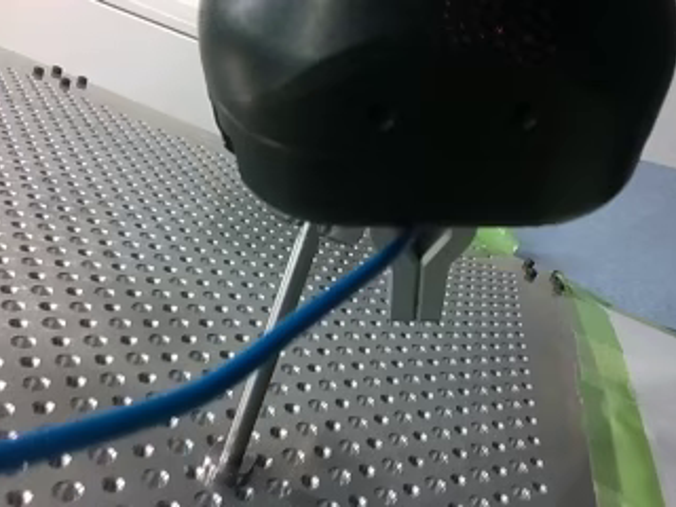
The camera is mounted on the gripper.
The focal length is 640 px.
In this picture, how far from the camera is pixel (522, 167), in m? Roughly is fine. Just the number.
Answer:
0.08
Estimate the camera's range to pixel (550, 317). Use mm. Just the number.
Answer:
518
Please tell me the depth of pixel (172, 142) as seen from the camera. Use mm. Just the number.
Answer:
606
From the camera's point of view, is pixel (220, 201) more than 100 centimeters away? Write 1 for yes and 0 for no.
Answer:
0
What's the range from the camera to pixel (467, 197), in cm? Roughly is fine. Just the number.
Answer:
9
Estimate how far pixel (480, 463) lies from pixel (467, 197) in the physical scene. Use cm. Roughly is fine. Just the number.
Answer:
24
